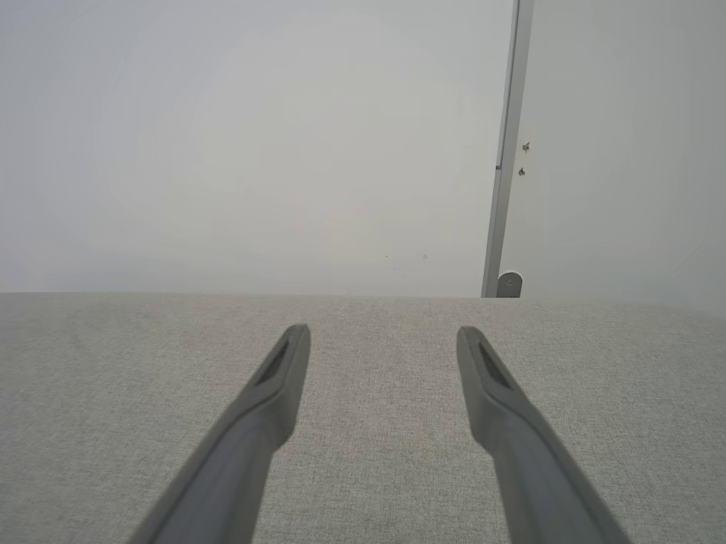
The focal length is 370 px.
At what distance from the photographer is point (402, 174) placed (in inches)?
21.77

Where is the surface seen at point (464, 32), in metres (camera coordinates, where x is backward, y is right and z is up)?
(-0.462, 0.128, 0.301)

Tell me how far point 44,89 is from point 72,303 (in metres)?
0.325

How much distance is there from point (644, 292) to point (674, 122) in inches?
11.32

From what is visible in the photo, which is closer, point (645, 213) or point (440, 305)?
point (440, 305)

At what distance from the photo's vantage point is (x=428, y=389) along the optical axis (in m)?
0.285

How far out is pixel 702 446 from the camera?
0.224m

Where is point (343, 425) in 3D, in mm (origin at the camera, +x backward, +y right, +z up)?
(-262, -13, -106)

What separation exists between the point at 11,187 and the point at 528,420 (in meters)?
0.834

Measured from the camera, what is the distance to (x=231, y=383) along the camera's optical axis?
0.996 feet

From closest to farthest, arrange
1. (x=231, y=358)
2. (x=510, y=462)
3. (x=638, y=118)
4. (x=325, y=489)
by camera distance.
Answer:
1. (x=510, y=462)
2. (x=325, y=489)
3. (x=231, y=358)
4. (x=638, y=118)

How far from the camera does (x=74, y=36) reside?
0.499 meters

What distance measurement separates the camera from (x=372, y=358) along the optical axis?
32.3 cm

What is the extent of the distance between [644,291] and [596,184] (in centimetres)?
22.8

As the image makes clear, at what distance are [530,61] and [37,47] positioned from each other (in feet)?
2.213

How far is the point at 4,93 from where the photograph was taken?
0.547m

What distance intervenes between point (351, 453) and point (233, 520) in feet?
0.631

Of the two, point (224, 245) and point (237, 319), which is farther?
point (224, 245)

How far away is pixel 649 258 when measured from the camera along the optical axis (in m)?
0.610

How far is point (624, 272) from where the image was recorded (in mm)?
627

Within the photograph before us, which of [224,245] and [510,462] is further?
[224,245]

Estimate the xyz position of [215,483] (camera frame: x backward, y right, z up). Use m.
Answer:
(-0.067, -0.026, -0.037)

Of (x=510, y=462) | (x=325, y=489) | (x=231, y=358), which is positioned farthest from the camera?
(x=231, y=358)
